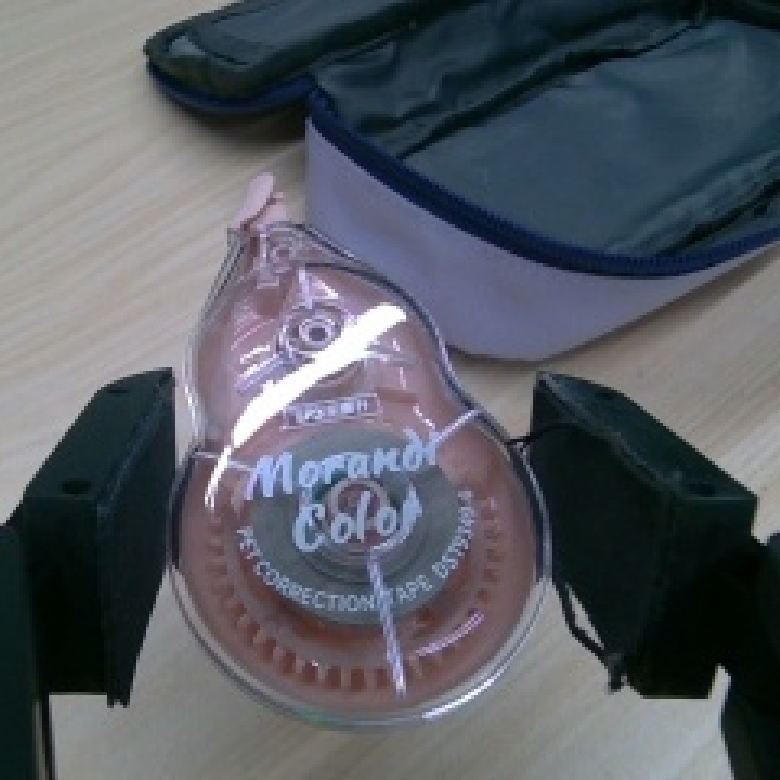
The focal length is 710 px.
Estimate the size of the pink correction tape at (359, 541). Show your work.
Physical span ≈ 6.6 cm
Opposite edges: (205, 310), (459, 704)
Span in pixels = √((459 - 205)² + (704 - 310)²) = 469 px
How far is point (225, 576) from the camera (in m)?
0.087
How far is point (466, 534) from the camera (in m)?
0.088
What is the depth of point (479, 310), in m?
0.183
